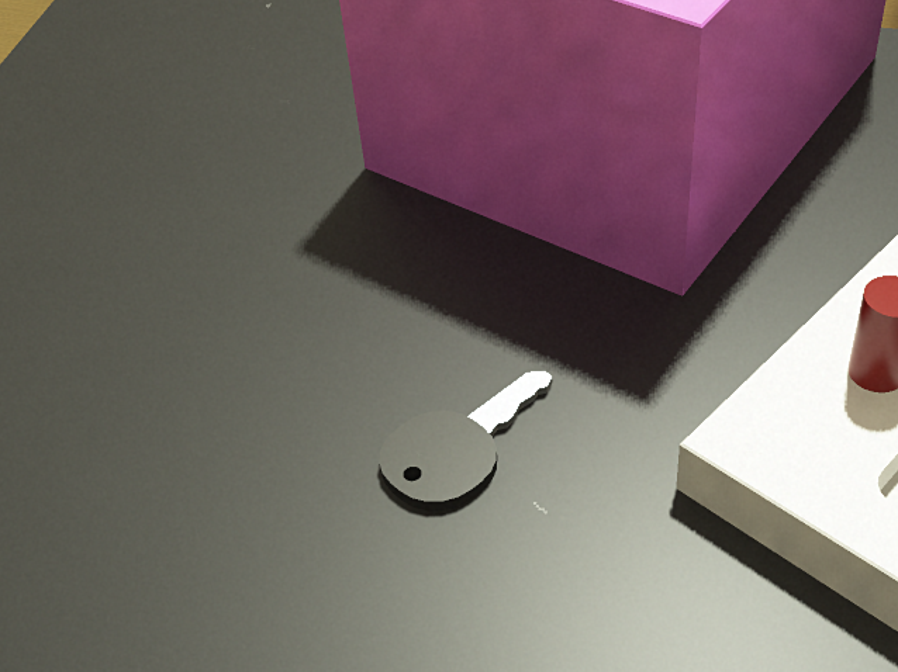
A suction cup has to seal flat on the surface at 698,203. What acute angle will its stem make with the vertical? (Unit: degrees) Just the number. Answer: 90
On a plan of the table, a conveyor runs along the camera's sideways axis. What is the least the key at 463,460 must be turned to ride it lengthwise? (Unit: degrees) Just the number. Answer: 42
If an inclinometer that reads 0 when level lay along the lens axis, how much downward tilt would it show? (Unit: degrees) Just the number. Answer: 45
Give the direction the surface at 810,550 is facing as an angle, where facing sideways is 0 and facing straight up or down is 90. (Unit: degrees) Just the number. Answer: 0
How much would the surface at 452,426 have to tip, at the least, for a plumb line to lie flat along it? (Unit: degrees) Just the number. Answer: 90
